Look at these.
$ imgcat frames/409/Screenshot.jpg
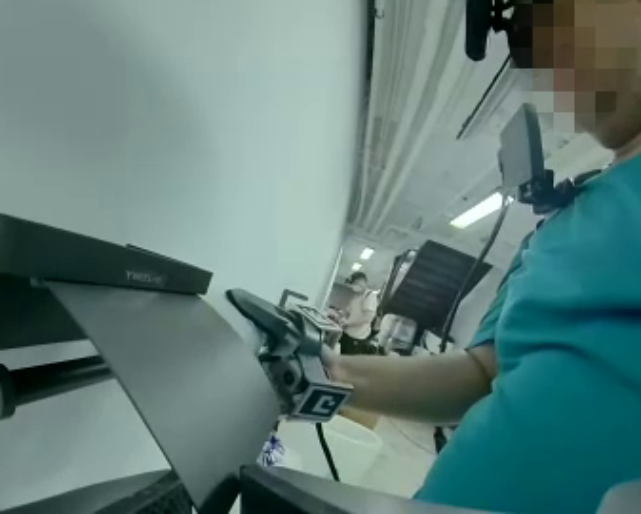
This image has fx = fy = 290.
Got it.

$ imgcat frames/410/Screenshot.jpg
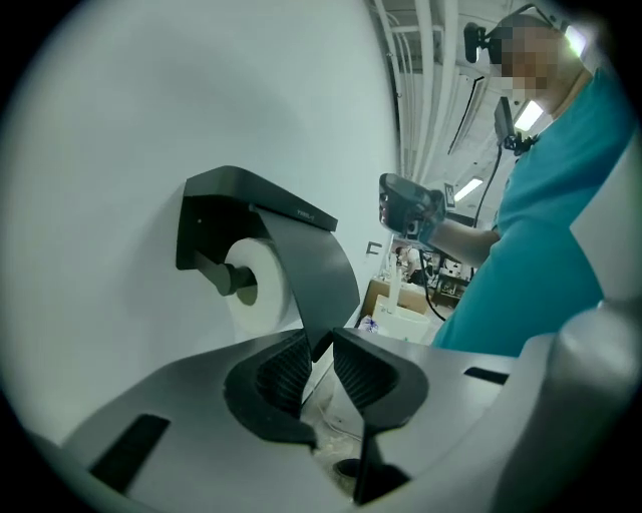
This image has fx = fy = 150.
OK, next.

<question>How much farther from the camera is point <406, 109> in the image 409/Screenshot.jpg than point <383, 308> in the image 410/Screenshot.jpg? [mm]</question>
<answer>366 mm.</answer>
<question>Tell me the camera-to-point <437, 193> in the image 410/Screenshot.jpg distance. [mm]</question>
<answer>Around 245 mm.</answer>
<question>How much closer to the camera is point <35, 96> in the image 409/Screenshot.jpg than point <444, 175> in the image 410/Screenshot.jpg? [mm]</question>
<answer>2039 mm.</answer>
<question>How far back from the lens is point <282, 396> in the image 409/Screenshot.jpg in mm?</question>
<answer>Around 293 mm.</answer>
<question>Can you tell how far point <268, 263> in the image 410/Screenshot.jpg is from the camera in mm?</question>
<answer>Around 118 mm.</answer>
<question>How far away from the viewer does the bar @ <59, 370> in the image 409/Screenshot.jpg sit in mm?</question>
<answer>Around 105 mm.</answer>
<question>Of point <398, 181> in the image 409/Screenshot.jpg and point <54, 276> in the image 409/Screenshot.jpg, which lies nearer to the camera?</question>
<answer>Point <54, 276> in the image 409/Screenshot.jpg.</answer>
